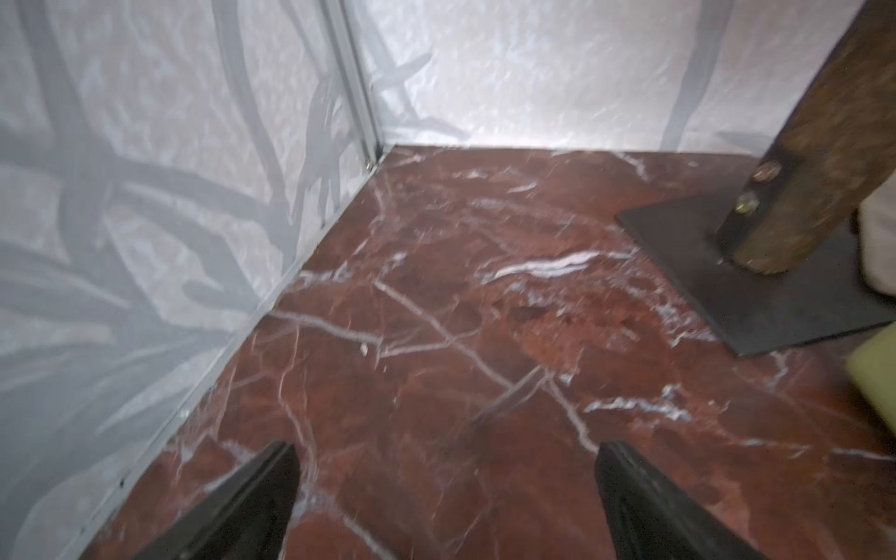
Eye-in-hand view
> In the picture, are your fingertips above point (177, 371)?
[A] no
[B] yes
A
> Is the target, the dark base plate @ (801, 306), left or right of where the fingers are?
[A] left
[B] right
B
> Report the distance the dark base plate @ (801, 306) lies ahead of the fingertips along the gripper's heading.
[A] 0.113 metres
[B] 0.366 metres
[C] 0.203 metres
A
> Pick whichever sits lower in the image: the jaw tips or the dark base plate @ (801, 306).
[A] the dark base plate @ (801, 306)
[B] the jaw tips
B
